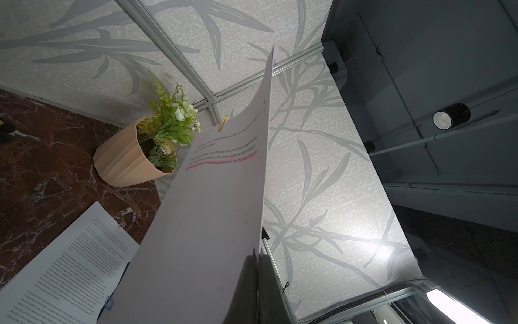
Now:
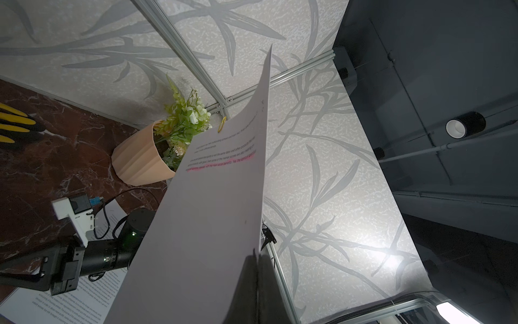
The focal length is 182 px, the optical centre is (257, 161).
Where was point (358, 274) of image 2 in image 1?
[351, 266]
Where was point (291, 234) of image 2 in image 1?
[284, 229]
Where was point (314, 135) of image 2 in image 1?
[305, 130]
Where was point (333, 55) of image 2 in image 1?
[321, 48]
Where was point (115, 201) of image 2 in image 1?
[98, 204]
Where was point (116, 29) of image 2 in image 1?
[89, 20]
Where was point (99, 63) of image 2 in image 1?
[74, 57]
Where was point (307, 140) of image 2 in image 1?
[298, 135]
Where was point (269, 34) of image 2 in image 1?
[255, 27]
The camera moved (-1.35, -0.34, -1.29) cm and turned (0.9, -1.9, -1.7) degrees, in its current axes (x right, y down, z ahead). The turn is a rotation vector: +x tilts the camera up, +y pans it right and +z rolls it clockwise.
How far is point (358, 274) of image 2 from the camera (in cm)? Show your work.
Match in image 1: (351, 266)
Lens distortion: small, but non-square pixels can throw off triangulation
Depth by eye ~ 77.4 cm
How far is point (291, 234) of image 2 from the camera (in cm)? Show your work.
Match in image 1: (284, 229)
Lens distortion: small
Without the rotation = (284, 229) rotated by (-0.9, 1.9, 1.7) degrees = (288, 234)
Disparity in x = 288 - 291 = -3 px, too small to triangulate
Depth by eye ~ 83.0 cm
